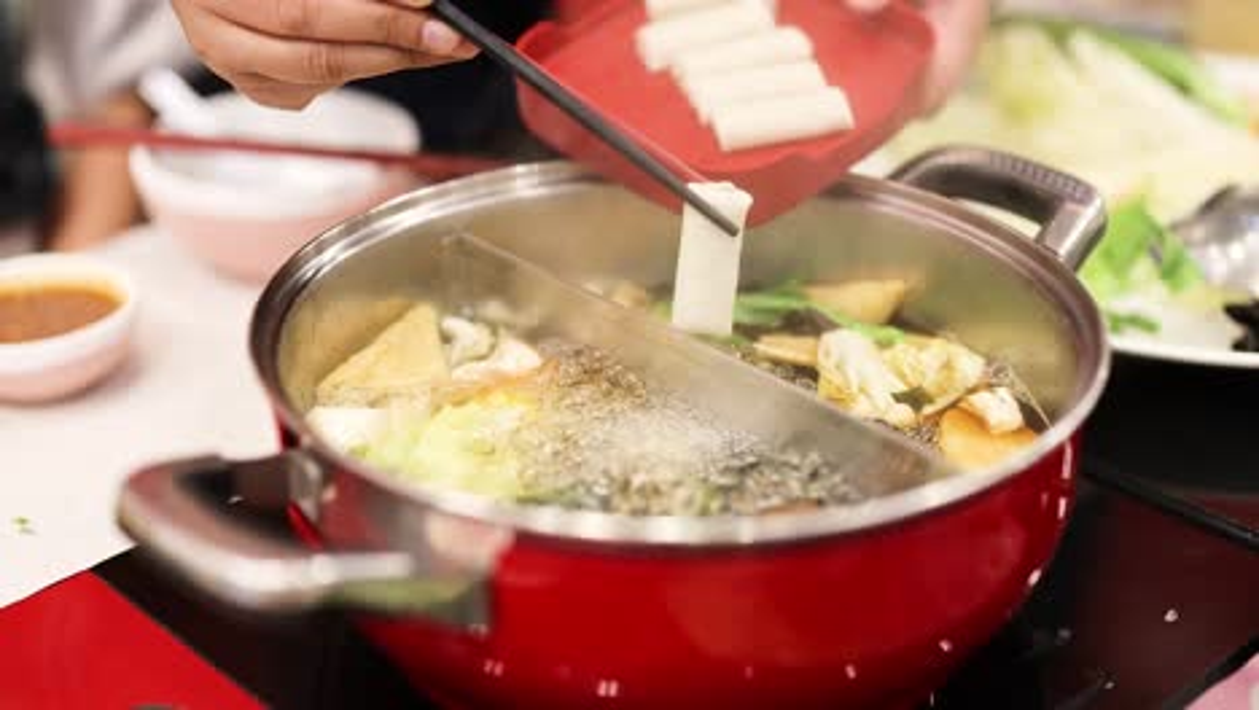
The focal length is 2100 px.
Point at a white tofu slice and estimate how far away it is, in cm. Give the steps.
Location: (708, 264)
Edge pixels: (698, 332), (722, 184)
Size in pixels = √((722 − 698)² + (332 − 184)²) = 150 px
True size ≈ 5.2 cm
Distance = focal length × true size ÷ size in pixels = 2100 × 5.2 ÷ 150 = 72.8 cm
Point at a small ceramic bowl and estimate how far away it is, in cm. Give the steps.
Location: (273, 186)
Edge pixels: (154, 219), (418, 133)
Size in pixels = √((418 − 154)² + (219 − 133)²) = 278 px
True size ≈ 11.8 cm
Distance = focal length × true size ÷ size in pixels = 2100 × 11.8 ÷ 278 = 89.1 cm
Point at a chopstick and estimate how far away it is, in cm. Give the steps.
Location: (264, 146)
Edge pixels: (49, 130), (496, 168)
Size in pixels = √((496 − 49)² + (168 − 130)²) = 449 px
True size ≈ 18.6 cm
Distance = focal length × true size ÷ size in pixels = 2100 × 18.6 ÷ 449 = 87.0 cm
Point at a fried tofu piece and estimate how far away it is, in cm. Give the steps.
Location: (391, 364)
Edge pixels: (324, 404), (439, 334)
Size in pixels = √((439 − 324)² + (404 − 334)²) = 135 px
True size ≈ 4.7 cm
Distance = focal length × true size ÷ size in pixels = 2100 × 4.7 ÷ 135 = 73.1 cm
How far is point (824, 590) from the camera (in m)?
0.58
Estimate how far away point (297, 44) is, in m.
0.73
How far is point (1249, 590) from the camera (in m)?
0.70
